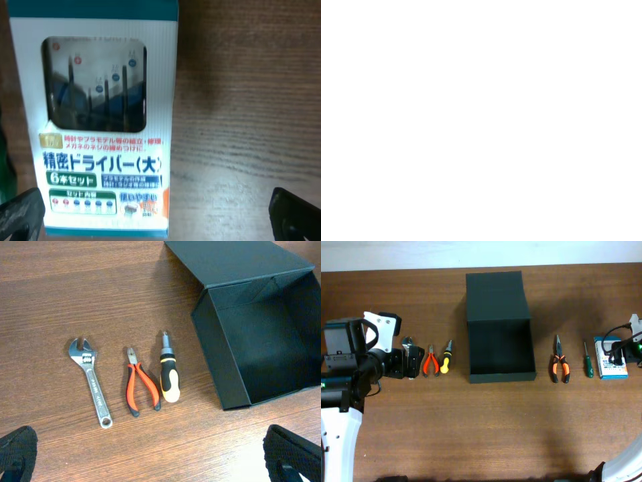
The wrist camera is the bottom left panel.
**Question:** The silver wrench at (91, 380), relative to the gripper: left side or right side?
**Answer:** left

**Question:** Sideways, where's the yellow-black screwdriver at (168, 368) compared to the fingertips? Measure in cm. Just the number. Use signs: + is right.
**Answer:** +2.1

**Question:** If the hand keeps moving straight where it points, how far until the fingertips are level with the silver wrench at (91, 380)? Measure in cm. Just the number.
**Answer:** 22.2

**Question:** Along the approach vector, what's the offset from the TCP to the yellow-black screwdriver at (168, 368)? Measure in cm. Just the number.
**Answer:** 23.0

